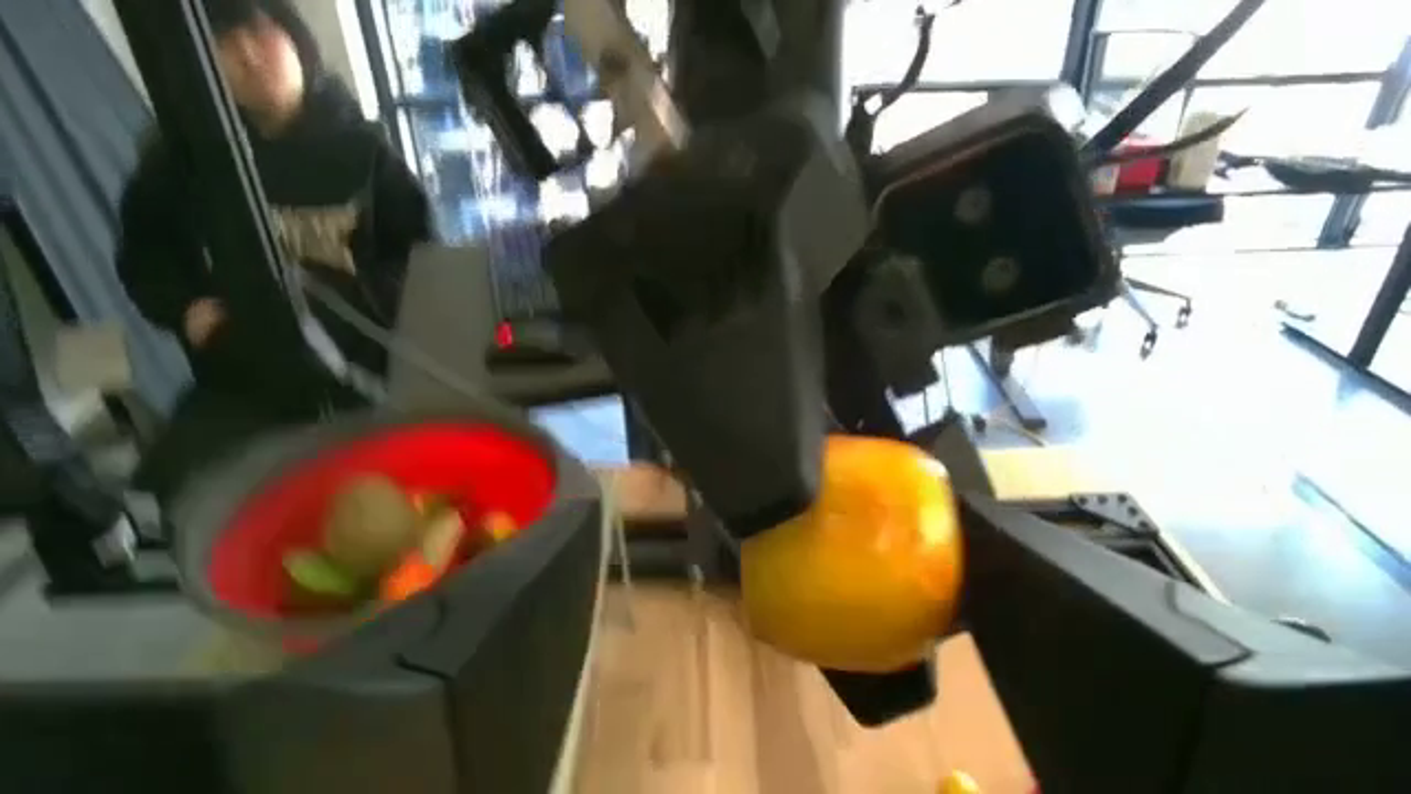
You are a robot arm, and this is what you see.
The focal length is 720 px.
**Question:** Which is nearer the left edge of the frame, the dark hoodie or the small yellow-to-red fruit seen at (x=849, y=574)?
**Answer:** the dark hoodie

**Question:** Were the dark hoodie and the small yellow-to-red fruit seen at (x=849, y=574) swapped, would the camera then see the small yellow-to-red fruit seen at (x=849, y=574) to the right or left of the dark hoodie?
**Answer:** left

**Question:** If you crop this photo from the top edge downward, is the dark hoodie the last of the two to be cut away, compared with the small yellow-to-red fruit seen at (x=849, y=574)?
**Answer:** no

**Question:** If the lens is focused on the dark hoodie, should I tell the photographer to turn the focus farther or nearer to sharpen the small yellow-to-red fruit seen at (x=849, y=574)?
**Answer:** nearer

